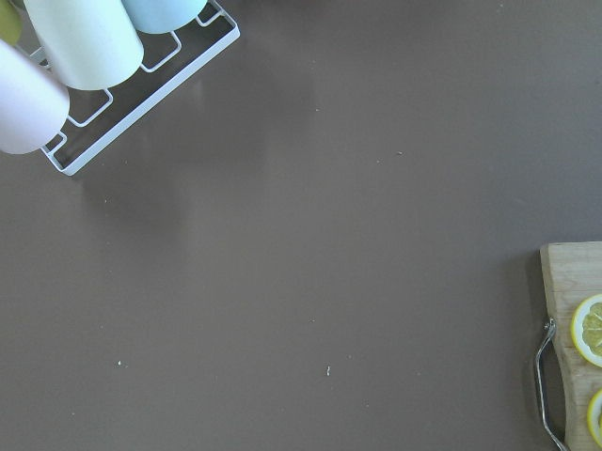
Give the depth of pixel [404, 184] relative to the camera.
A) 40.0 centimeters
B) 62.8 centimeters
A
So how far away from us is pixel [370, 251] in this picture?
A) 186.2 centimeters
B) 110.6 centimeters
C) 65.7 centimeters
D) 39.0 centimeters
D
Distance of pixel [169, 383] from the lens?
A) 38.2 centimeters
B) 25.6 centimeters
A
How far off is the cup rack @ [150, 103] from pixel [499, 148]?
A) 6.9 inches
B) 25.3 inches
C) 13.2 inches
C
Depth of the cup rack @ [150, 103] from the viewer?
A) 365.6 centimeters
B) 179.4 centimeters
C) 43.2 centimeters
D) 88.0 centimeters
C
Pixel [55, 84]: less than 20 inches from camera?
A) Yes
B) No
A
